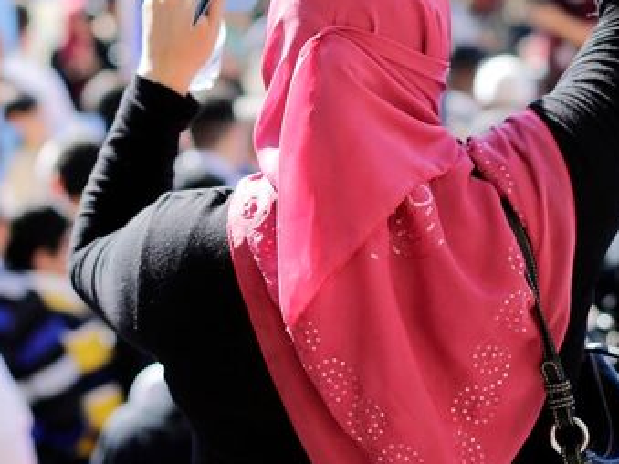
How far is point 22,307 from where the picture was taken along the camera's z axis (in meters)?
4.67

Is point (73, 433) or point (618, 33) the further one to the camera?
point (73, 433)

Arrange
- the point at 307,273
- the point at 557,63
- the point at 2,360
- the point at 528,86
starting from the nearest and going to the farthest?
the point at 307,273 < the point at 2,360 < the point at 528,86 < the point at 557,63

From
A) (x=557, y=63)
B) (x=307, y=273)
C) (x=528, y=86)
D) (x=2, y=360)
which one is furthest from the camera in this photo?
(x=557, y=63)

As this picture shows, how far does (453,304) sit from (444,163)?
182 millimetres

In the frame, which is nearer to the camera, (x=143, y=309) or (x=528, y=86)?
(x=143, y=309)

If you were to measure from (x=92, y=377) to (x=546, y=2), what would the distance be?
597 centimetres

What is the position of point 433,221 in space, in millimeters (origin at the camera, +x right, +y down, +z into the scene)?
(157, -13, 2055)

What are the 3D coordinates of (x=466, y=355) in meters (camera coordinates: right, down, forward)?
(0.20, 0.16, 2.08)

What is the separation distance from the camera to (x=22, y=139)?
7487 mm

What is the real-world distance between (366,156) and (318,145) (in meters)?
0.06

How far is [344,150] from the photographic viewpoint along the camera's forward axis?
2029mm

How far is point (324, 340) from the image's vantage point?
2.07m

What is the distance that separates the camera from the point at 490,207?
209cm

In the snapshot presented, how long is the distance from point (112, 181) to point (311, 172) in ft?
1.82

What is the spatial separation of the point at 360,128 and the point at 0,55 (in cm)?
592

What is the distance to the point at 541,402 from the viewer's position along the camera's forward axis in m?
2.15

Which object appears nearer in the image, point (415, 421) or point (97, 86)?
point (415, 421)

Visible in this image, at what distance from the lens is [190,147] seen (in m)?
6.74

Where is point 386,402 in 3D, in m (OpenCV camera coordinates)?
(0.10, 0.22, 2.06)

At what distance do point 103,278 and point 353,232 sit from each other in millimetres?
478

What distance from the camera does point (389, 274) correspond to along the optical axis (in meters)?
2.07

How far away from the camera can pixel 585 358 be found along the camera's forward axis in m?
2.43
